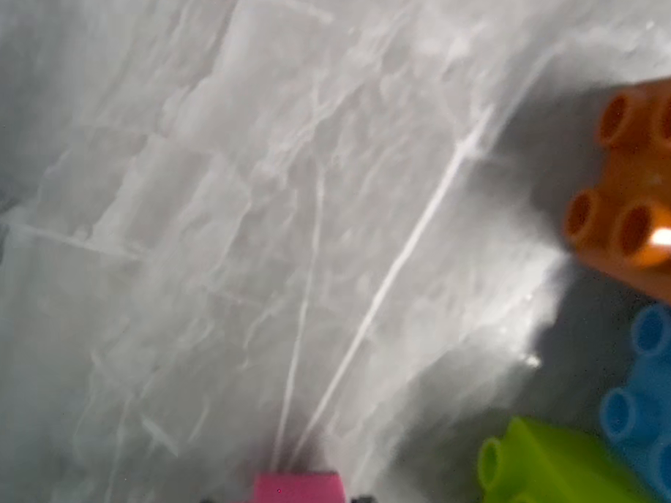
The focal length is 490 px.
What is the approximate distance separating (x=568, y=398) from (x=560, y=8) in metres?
0.070

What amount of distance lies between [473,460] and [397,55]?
79 mm

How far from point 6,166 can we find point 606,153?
4.54 inches

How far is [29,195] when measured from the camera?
9.5cm

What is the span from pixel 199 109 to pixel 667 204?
0.078 m

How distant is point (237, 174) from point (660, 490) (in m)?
0.084

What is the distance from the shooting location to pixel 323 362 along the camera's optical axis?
0.103 meters

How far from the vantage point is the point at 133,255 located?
0.098 metres

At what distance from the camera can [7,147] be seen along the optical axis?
94 mm

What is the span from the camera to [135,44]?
0.295 feet

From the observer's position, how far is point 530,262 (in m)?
0.098

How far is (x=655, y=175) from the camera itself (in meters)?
0.078

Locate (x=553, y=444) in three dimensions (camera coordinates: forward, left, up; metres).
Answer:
(0.090, -0.038, -0.032)

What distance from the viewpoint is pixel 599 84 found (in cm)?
9.2

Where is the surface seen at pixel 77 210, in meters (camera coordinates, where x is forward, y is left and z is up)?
(0.096, 0.053, 0.008)

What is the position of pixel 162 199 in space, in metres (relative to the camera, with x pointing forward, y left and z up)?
(0.096, 0.035, 0.010)

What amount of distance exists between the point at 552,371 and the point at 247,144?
74mm

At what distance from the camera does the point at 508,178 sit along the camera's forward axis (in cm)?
9.5
